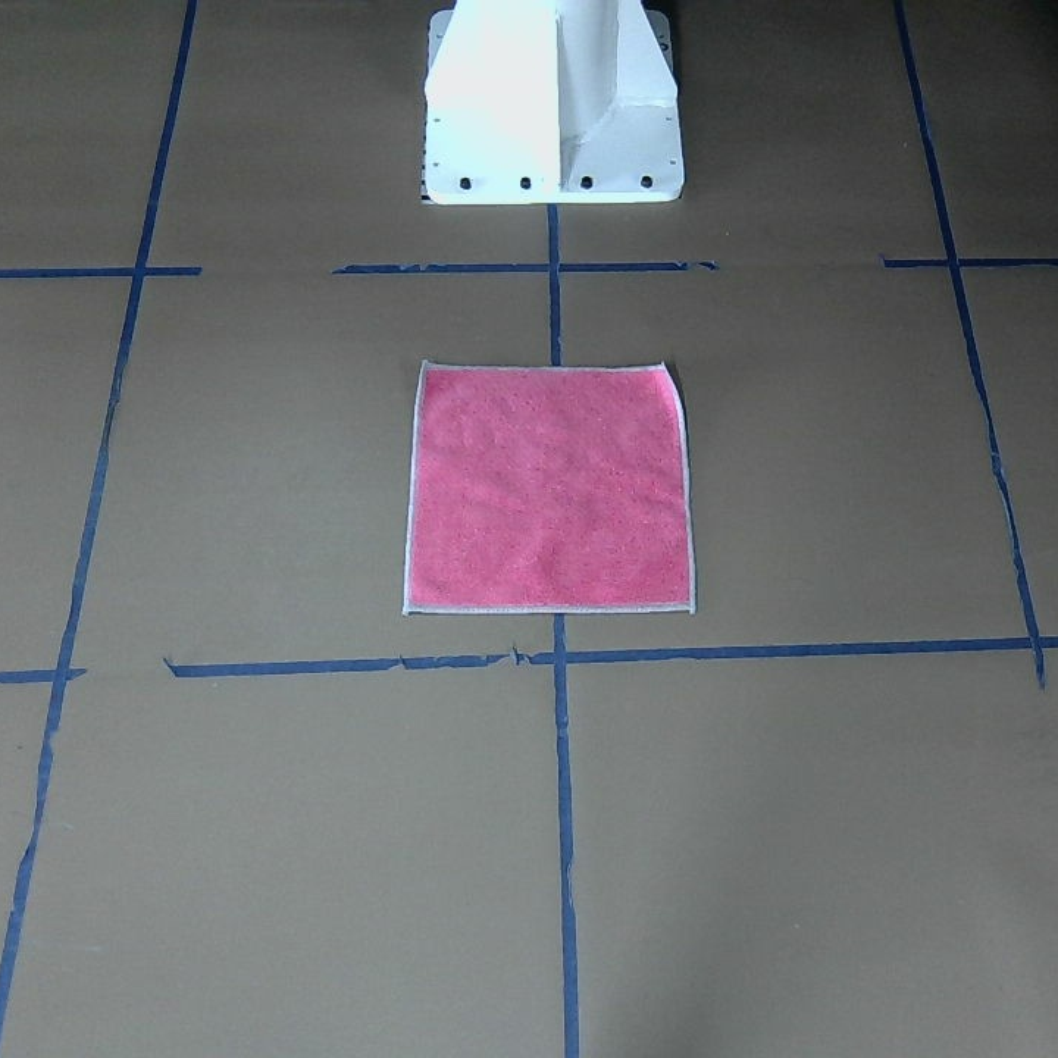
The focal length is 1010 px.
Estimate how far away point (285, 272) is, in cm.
98.0
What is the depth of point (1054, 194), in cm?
106.8
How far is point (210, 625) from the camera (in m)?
0.837
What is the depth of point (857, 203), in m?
1.056
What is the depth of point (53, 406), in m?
0.916
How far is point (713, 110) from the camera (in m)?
1.089
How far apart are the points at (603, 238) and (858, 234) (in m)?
0.260
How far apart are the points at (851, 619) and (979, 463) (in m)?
0.201
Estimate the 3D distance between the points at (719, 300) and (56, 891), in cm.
75.0
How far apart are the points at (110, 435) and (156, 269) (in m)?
0.184
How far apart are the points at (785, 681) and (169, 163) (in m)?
0.795
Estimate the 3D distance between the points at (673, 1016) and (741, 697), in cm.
24.3
